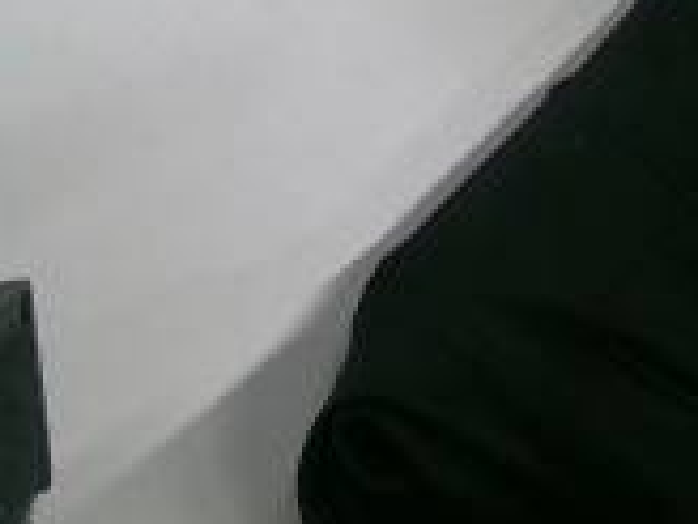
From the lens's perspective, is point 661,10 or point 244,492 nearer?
point 244,492

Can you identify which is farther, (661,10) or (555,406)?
(661,10)

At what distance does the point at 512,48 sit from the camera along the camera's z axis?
203 mm

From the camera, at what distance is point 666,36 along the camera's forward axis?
22.4 centimetres

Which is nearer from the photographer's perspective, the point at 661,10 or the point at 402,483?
the point at 402,483

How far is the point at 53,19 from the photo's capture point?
0.509ft

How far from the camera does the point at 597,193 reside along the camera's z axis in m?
0.182

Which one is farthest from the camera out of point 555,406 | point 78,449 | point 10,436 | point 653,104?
point 653,104

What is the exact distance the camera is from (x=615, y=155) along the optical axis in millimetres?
191

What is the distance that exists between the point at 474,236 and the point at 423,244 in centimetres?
1.1

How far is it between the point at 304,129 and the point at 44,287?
5.6 cm

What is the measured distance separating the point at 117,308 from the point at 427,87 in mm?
82

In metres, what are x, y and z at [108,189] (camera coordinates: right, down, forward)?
(-0.036, -0.011, 0.142)

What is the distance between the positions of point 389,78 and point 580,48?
58mm

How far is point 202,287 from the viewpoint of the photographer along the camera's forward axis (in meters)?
0.140

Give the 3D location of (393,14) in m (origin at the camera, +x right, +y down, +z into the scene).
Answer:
(0.009, -0.051, 0.192)

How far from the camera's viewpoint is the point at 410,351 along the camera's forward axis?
0.142m

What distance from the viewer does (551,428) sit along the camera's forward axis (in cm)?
14.4

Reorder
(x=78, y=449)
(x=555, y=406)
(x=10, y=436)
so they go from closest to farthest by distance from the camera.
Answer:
(x=10, y=436)
(x=78, y=449)
(x=555, y=406)

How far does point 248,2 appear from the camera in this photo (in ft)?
0.579

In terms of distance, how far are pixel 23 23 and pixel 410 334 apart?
3.17 inches

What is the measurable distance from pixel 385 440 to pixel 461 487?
0.042 ft

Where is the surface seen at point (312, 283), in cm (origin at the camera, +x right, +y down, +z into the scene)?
(-0.6, 0.3, 14.9)
